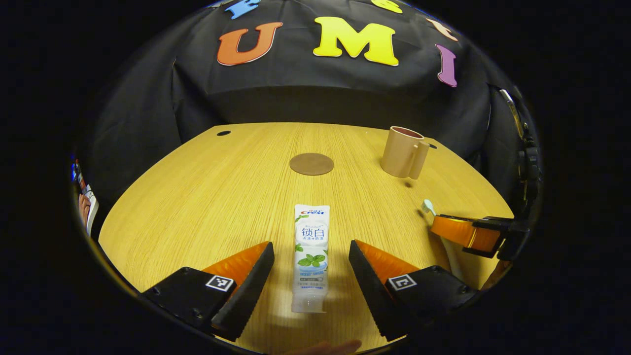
Query: Who's farther from the camera here, pixel column 360, row 292 or pixel column 288, row 210?
Result: pixel column 288, row 210
Query: Is it the case that pixel column 198, row 247 lies farther from the camera than pixel column 396, row 166? Answer yes or no.
Result: no
Query: Pixel column 240, row 237 closer than pixel column 264, row 287? Answer yes or no.
Result: no
